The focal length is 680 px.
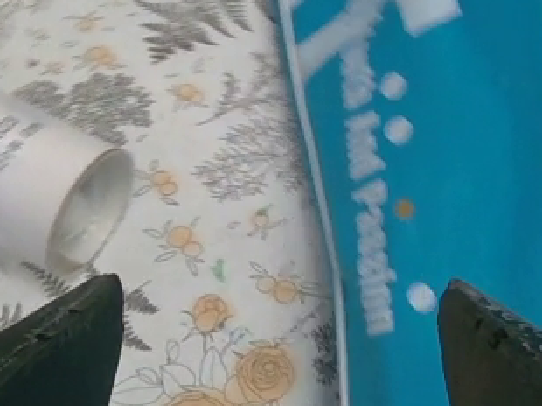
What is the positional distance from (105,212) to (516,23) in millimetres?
210

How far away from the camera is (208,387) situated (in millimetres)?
313

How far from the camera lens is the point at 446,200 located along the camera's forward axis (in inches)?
10.90

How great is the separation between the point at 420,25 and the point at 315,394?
0.18m

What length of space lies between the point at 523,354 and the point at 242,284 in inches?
9.76

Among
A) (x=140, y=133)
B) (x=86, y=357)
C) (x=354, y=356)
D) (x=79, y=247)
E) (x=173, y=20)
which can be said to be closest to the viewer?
(x=86, y=357)

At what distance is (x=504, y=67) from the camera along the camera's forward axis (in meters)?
0.28

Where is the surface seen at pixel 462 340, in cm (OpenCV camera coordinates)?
(3.6, 2.6, 12.7)

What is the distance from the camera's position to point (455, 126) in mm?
285

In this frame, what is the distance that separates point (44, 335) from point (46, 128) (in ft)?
0.70

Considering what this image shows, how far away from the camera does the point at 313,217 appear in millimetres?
362

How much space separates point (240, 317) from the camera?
0.33m

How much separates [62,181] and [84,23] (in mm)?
166

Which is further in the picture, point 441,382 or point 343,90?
point 343,90

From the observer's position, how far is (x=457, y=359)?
0.430ft

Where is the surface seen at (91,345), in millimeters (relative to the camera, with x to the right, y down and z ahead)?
(-33, 26, 127)

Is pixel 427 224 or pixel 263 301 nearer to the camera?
pixel 427 224

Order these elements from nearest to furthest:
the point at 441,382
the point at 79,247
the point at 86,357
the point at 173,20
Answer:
the point at 86,357 < the point at 441,382 < the point at 79,247 < the point at 173,20

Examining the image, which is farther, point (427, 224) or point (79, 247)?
point (79, 247)

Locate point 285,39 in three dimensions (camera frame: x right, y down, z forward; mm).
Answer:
(9, -97, 404)

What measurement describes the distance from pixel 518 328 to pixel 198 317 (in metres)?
0.23

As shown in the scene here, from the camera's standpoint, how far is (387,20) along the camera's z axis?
332mm

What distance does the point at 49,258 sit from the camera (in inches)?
11.63
